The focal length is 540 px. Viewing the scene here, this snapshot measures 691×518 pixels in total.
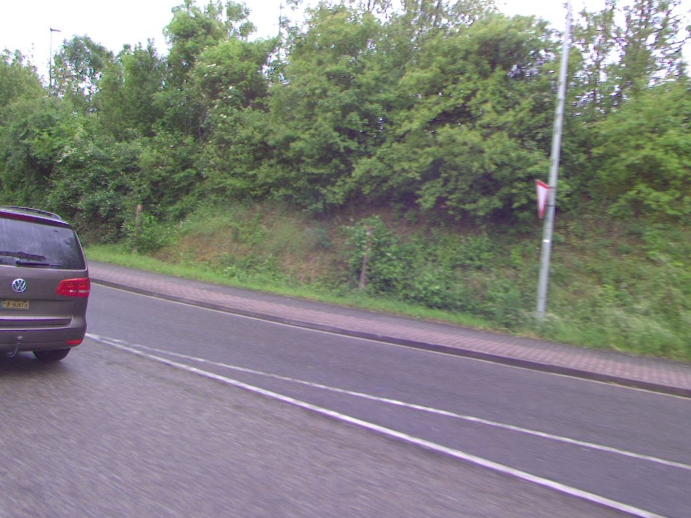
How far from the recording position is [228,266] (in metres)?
17.4

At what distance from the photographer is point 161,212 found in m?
22.5

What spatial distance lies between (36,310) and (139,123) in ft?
65.9

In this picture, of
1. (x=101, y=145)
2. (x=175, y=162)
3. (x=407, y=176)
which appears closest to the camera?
(x=407, y=176)

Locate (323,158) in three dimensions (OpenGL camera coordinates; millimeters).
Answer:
(-640, 3080, -17497)

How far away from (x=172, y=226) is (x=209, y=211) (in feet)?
7.49

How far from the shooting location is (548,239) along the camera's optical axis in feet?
37.7

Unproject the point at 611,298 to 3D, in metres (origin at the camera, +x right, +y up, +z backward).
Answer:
(5.99, -0.85, -11.72)

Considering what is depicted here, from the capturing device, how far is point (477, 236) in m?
14.3

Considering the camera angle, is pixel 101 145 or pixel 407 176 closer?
pixel 407 176

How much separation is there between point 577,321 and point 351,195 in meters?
8.25

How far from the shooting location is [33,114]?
74.7 ft

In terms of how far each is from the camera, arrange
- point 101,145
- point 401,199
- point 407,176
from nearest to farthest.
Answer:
point 407,176
point 401,199
point 101,145

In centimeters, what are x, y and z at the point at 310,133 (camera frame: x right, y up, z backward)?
(-102, 360, -1649)

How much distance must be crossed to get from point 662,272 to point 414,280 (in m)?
5.85

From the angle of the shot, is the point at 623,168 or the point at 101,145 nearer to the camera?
the point at 623,168

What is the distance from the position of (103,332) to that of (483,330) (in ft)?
27.4

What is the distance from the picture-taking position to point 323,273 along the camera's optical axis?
52.6 feet

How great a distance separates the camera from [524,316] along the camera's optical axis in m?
11.7

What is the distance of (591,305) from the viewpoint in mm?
11780

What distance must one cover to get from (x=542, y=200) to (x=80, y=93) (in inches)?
1058

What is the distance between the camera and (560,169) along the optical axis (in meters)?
12.9

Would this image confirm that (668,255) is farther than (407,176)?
No
